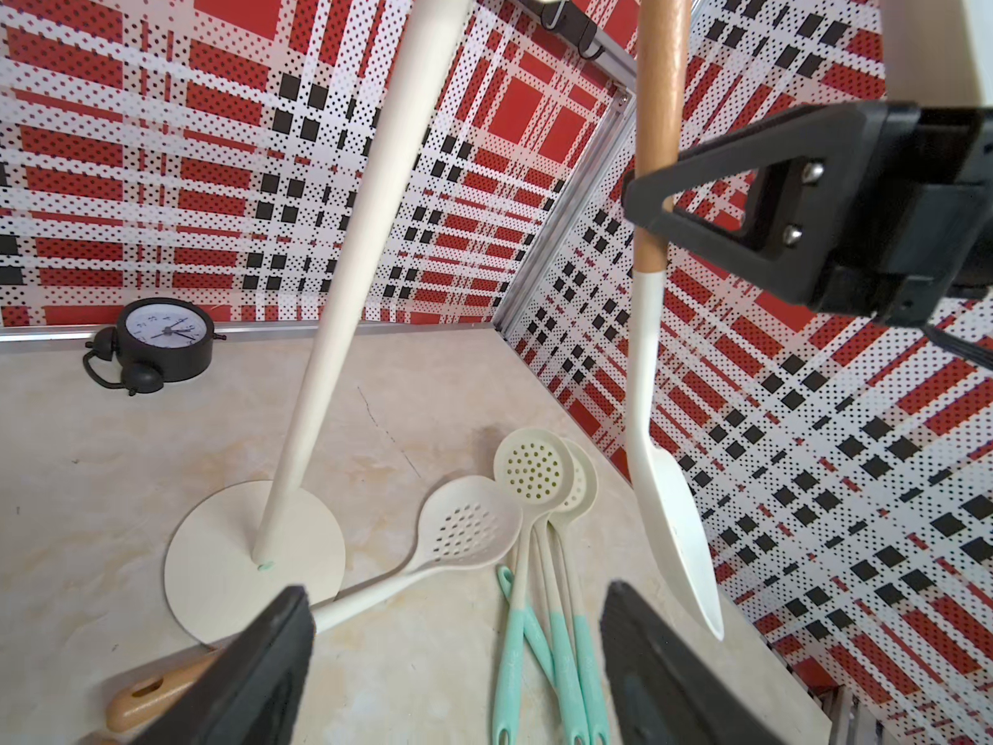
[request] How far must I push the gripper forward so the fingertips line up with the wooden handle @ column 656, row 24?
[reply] approx. 13.3 centimetres
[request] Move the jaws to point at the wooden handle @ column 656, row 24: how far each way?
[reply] right 7.6 centimetres, up 12.5 centimetres
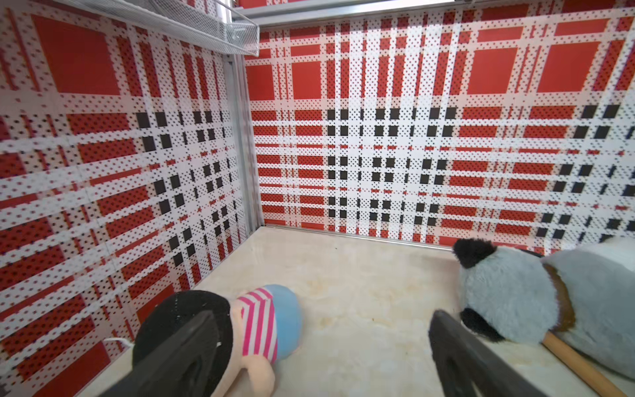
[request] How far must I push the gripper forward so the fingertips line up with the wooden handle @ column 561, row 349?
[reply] approx. 10.3 centimetres
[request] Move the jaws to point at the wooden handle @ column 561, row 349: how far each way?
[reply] right 29.7 centimetres, down 19.5 centimetres
